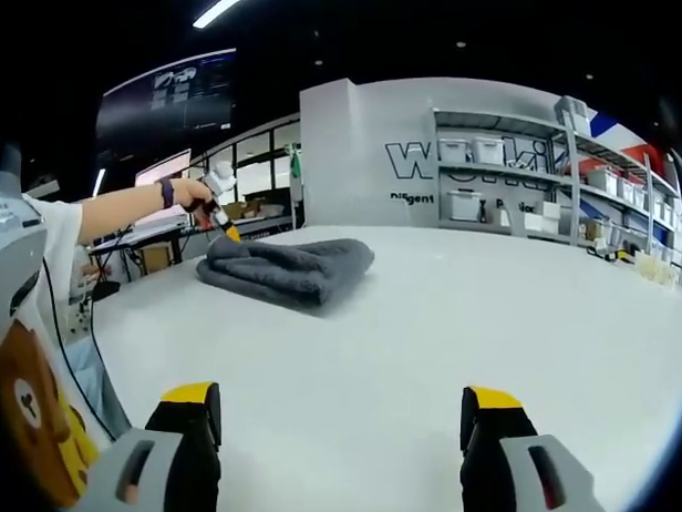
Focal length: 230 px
Which object, pixel <293, 467> or pixel <436, 426>, has more distance to the camera? Tell me briefly. Answer: Probably pixel <436, 426>.
Which object, pixel <417, 282> or pixel <378, 418>, has more distance to the camera? Answer in a sentence. Answer: Pixel <417, 282> is more distant.
how far pixel <378, 418> from pixel <293, 467>
Tell me briefly. Answer: 6.4 centimetres or so.
Range to pixel <237, 282>? Answer in a sentence. Answer: Pixel <237, 282> sits about 37.1 centimetres away.
